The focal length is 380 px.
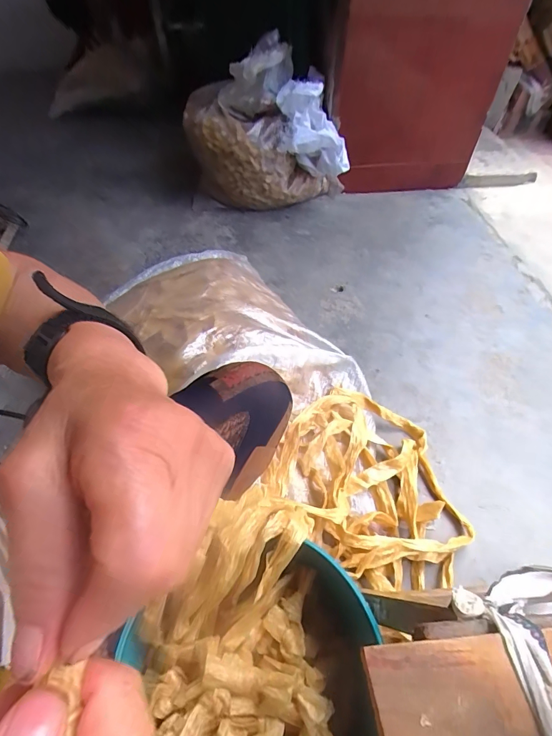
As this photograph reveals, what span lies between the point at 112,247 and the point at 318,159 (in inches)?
28.61

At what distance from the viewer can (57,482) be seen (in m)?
0.125

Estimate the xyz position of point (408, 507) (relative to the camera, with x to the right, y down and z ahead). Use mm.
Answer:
(232, 245, 673)

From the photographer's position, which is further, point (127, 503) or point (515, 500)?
point (515, 500)

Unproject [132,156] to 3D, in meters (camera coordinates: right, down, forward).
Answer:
(-0.591, -0.867, 1.571)

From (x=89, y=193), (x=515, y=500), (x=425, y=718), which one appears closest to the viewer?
(x=425, y=718)

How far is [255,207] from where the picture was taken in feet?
4.321

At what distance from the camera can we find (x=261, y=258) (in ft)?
3.788

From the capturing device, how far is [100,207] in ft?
4.576

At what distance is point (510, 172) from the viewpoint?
4.937 feet

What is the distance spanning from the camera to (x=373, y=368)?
2.998ft

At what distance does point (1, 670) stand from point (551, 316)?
1250 mm

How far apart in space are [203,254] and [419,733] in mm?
1003

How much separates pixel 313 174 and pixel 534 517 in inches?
46.26

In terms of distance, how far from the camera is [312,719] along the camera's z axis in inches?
14.45

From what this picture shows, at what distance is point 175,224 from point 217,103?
38.5cm

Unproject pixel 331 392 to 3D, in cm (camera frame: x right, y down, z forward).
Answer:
(11.4, 4.9, 78.7)

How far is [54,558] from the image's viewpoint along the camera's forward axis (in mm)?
120

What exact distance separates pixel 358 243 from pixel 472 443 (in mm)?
751

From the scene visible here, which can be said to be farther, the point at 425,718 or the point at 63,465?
the point at 425,718

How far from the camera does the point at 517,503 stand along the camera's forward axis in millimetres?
725

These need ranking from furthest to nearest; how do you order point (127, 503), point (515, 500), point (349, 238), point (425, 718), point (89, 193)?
1. point (89, 193)
2. point (349, 238)
3. point (515, 500)
4. point (425, 718)
5. point (127, 503)

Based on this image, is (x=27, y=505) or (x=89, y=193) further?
(x=89, y=193)
